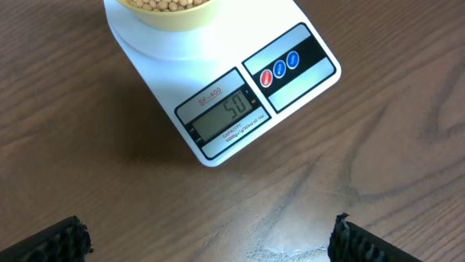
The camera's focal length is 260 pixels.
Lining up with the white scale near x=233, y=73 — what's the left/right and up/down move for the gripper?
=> The move is 0.020 metres to the right and 0.028 metres up.
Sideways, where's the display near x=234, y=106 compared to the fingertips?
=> Looks like 0.021 metres to the right.
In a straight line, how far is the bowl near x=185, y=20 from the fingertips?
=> Looks like 0.155 metres.
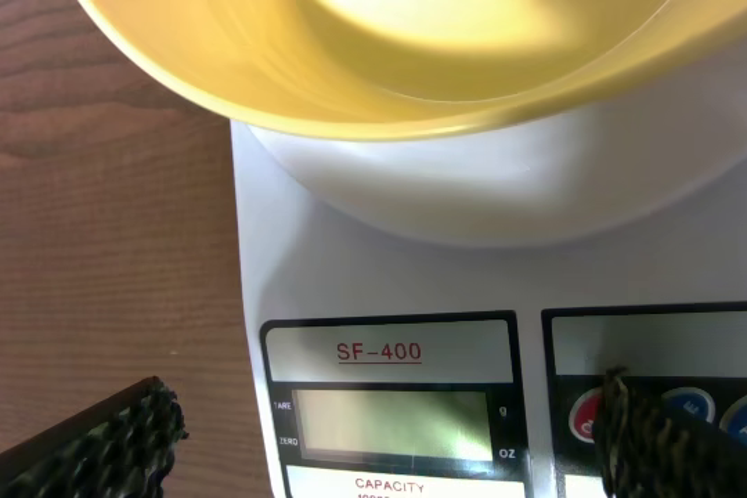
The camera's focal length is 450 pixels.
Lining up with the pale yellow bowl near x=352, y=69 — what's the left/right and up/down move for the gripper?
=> The move is 0.007 metres to the left and 0.065 metres up.
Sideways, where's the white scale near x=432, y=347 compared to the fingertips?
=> Looks like 0.011 metres to the right.
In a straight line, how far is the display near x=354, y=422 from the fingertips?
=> Looks like 0.026 metres.
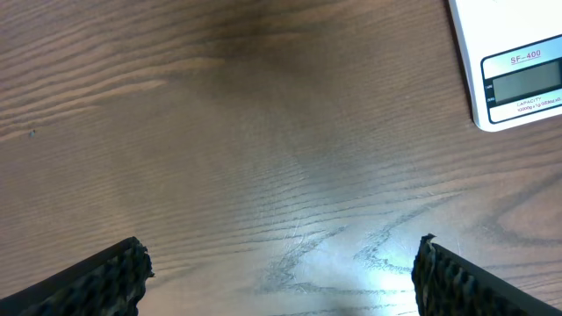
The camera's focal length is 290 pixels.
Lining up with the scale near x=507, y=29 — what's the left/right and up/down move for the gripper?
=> The move is 0.175 metres to the right and 0.066 metres up.
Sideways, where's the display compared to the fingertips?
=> Looks like 0.204 metres to the right.
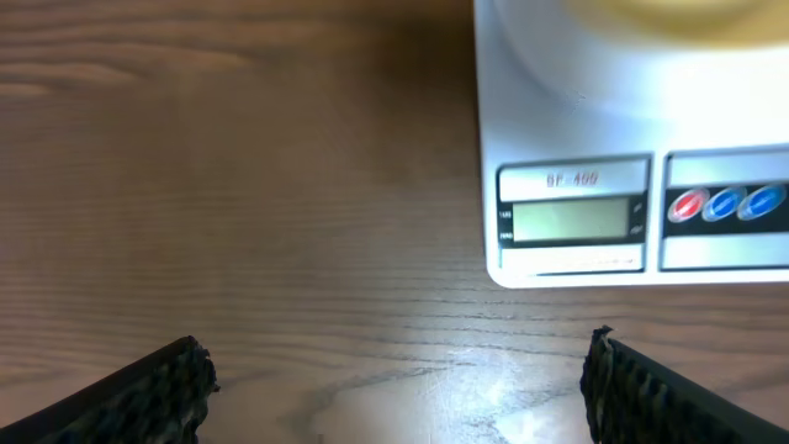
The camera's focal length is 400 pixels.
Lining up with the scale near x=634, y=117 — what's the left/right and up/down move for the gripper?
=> The move is 0.102 metres to the right and 0.038 metres up.
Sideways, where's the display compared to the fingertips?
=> Looks like 0.090 metres to the right.
